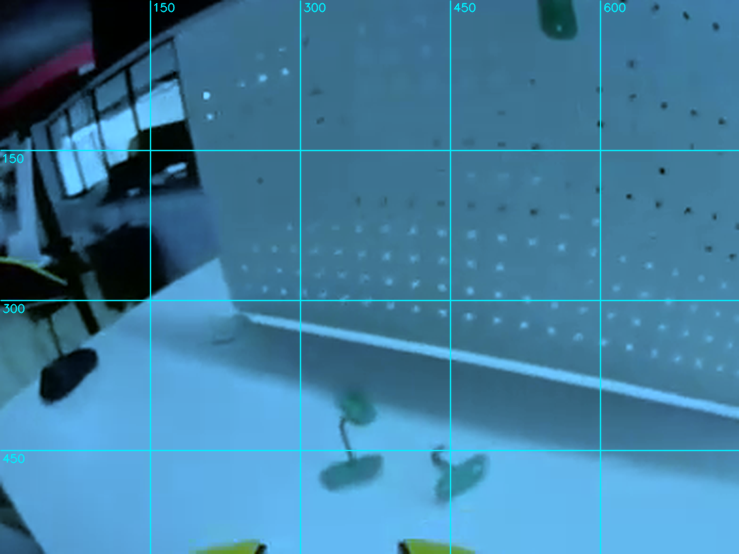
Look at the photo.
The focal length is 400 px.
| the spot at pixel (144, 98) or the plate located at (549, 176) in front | the plate located at (549, 176) |
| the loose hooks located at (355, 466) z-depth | 264 mm |
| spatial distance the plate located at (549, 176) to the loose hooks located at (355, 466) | 262 mm |
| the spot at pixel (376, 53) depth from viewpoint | 293 mm |
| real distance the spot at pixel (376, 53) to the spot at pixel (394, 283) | 211 mm |
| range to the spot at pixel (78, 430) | 314 mm |
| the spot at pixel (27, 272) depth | 151 mm |
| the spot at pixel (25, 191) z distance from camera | 567 mm |
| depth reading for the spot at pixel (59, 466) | 267 mm |
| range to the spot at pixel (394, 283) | 380 mm |
